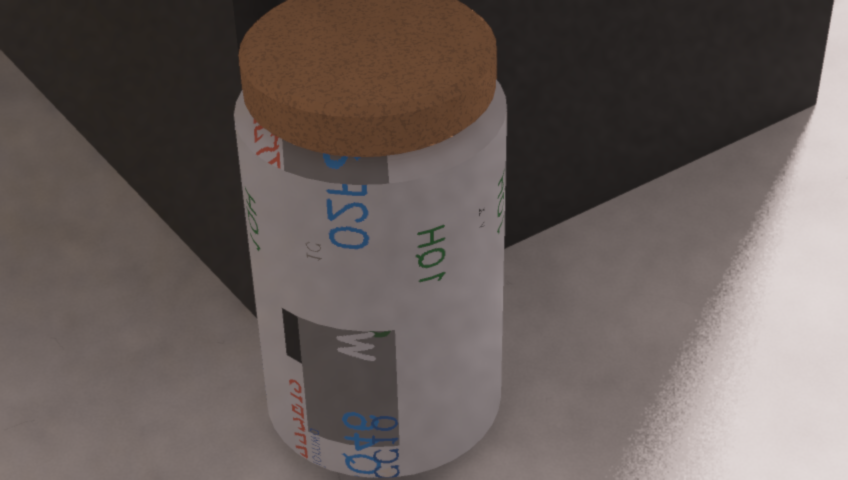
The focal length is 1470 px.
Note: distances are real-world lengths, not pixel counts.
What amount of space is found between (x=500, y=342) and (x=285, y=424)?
68 mm

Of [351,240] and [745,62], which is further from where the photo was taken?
[745,62]

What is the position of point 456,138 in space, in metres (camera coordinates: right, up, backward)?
(0.008, 0.026, -0.371)

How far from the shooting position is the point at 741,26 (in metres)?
0.538

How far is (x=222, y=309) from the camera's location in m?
0.498

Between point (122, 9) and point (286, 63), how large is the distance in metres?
0.136

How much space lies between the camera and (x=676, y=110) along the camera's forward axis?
0.540 meters

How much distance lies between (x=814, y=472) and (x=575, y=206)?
0.141 meters

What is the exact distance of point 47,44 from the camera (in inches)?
22.54

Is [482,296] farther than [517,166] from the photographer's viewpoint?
No

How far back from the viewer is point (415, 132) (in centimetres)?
36.1

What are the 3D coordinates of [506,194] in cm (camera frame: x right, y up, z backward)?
(2.9, 1.6, -50.7)

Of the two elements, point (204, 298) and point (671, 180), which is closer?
point (204, 298)

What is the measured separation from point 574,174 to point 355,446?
0.151 metres

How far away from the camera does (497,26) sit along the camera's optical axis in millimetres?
464

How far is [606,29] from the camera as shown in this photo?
19.49 inches

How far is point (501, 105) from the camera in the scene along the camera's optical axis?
389mm
